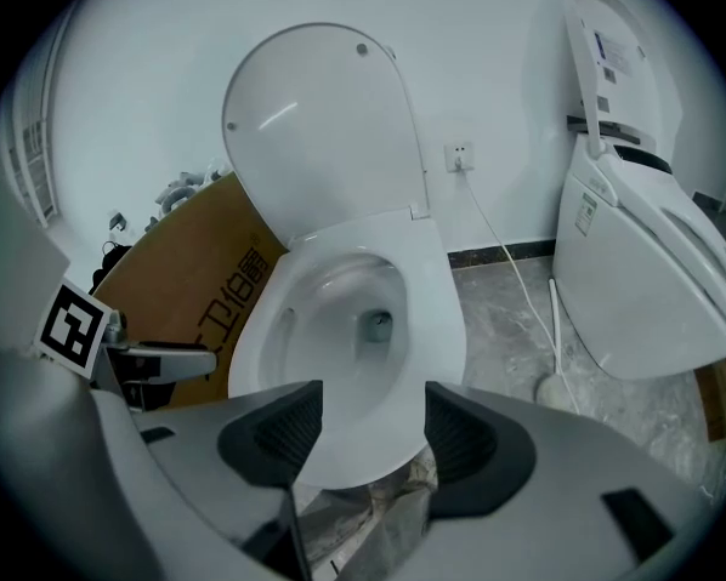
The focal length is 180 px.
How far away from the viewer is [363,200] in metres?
0.334

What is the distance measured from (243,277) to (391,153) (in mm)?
429

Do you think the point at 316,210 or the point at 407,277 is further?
the point at 316,210

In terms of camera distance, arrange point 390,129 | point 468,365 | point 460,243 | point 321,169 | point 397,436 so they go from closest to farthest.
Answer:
1. point 397,436
2. point 390,129
3. point 321,169
4. point 468,365
5. point 460,243

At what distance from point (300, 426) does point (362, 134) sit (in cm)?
36.6

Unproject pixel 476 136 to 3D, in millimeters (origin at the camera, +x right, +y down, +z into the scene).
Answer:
(311, -429, 366)

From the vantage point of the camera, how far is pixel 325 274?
1.369 feet

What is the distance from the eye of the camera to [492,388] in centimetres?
40.6

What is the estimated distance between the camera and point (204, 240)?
0.325 meters

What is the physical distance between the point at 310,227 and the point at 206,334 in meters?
0.322

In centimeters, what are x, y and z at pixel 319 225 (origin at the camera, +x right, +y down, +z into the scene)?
(-9.6, -14.5, 38.8)

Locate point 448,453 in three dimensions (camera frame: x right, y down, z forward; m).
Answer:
(0.039, 0.076, 0.063)

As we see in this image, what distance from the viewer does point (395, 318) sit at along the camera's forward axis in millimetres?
419

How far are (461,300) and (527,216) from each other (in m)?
0.400

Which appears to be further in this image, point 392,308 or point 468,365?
point 468,365

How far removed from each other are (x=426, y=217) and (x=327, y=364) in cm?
35.8

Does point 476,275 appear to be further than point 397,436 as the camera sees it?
Yes

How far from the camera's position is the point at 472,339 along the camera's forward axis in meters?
0.520

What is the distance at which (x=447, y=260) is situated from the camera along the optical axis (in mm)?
242

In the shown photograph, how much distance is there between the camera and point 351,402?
13.13 inches

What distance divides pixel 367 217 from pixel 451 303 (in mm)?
243

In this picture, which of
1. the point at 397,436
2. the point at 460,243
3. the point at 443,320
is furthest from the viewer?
the point at 460,243

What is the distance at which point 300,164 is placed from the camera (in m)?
0.296
